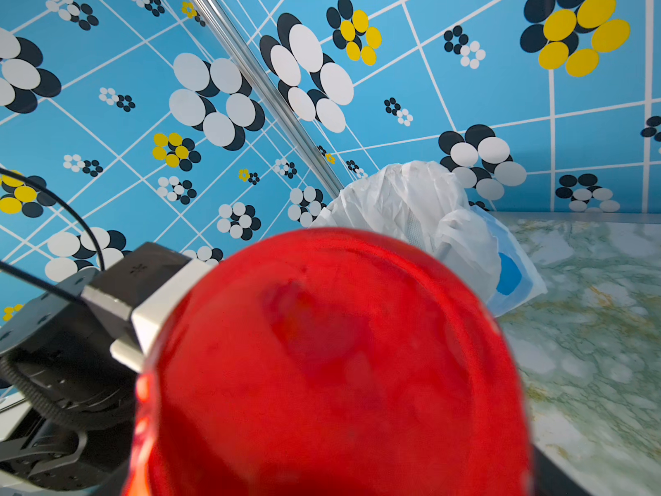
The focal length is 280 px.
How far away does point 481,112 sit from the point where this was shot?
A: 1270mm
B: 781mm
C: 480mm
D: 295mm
C
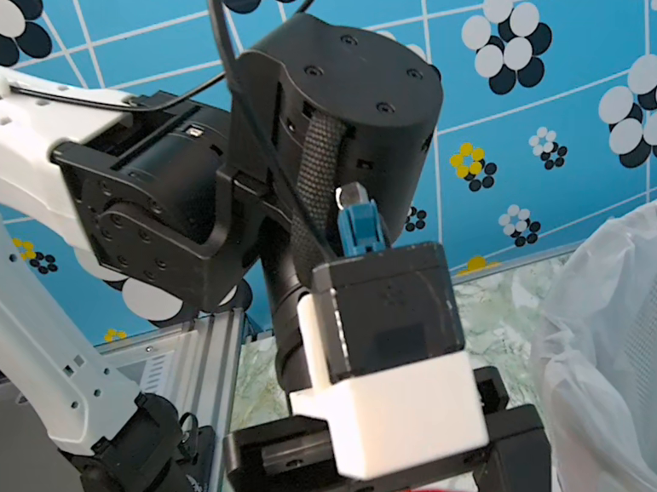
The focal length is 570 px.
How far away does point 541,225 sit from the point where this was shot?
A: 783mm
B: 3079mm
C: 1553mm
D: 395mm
A
